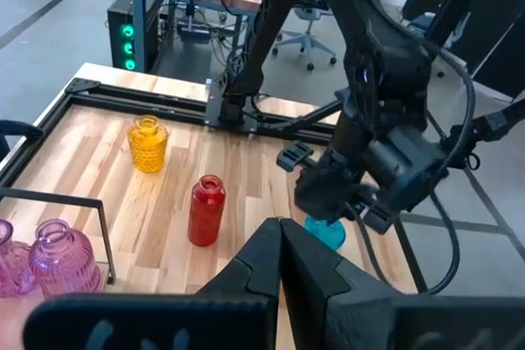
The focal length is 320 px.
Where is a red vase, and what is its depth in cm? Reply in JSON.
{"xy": [207, 191], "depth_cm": 45.6}
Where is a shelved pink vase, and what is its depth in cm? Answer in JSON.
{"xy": [9, 275], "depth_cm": 33.7}
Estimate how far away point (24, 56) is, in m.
2.269
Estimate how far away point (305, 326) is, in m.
0.073
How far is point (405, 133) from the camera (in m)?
0.317
